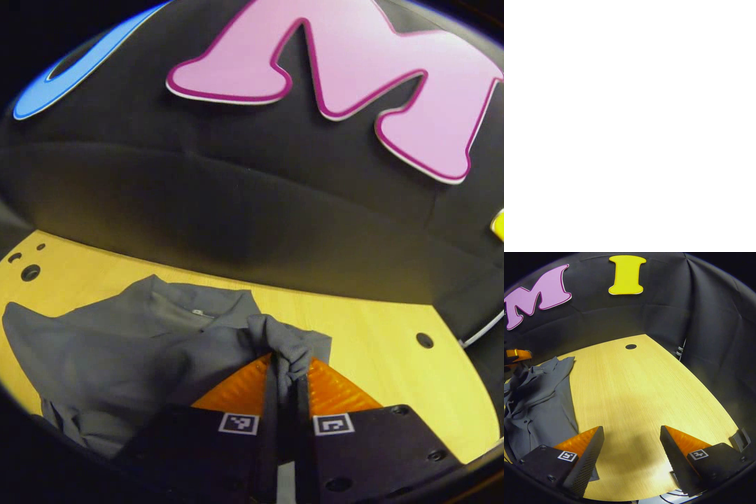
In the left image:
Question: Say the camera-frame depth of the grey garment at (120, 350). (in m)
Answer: 0.214 m

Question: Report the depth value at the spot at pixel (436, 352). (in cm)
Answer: 30.1 cm

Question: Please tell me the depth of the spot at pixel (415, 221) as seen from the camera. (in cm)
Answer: 22.7 cm

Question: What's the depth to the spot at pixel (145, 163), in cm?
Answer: 21.3 cm

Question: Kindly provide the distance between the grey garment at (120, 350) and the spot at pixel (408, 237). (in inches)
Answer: 16.0 in

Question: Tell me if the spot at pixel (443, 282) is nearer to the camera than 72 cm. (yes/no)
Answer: yes

